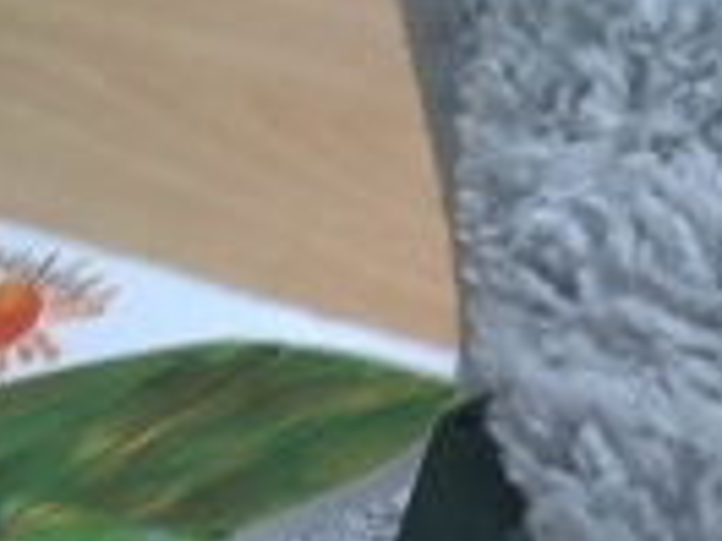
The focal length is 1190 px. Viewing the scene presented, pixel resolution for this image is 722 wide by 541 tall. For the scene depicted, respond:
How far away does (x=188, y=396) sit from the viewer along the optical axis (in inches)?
8.33

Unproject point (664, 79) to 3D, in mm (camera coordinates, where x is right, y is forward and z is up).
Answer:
(20, 76, 12)

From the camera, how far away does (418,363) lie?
0.20 metres

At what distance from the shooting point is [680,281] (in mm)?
72

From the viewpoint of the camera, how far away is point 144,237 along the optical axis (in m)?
0.28

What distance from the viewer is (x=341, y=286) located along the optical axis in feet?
0.80

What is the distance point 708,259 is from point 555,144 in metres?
0.01

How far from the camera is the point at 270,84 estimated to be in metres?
0.31

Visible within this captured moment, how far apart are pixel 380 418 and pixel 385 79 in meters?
0.12

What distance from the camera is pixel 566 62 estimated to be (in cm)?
8.0

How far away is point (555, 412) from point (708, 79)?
0.92 inches

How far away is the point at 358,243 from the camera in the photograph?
0.822ft

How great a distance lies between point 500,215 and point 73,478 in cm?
14.1

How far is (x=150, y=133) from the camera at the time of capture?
30.8cm

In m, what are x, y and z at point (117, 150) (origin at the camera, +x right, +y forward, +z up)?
(-0.056, 0.306, 0.028)

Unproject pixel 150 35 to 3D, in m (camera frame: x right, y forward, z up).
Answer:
(-0.054, 0.347, 0.062)
